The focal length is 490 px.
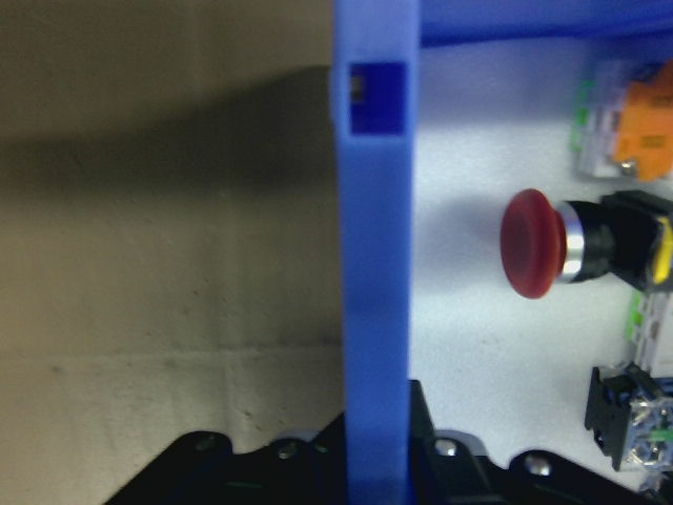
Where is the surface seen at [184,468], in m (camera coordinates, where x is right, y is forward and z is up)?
(-0.033, 0.102, -0.045)

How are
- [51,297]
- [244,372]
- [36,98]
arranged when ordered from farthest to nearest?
1. [244,372]
2. [51,297]
3. [36,98]

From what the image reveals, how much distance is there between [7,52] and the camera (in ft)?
0.659

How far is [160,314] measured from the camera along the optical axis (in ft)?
0.823

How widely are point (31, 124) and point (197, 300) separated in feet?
0.355

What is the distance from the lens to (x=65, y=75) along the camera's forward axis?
0.206 m

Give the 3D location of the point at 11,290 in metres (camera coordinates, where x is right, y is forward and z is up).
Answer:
(-0.161, 0.237, -0.019)

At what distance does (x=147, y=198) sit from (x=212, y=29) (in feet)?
0.267

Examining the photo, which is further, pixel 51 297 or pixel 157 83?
pixel 51 297

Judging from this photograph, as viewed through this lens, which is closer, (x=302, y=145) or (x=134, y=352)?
(x=302, y=145)

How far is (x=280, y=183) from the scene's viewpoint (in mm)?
234

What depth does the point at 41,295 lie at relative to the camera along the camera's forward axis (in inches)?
9.44

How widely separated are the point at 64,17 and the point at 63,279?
0.119 meters

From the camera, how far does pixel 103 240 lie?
9.20 inches

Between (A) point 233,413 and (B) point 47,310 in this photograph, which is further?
(A) point 233,413

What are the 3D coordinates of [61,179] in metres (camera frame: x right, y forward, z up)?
(-0.127, 0.221, 0.034)

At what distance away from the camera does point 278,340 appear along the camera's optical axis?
264mm

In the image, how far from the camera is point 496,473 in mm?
101

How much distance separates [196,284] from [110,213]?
52 mm

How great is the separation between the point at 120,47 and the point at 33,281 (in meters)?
0.120

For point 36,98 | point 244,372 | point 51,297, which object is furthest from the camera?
point 244,372

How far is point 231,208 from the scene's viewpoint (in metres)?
0.235

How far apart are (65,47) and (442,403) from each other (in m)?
0.244
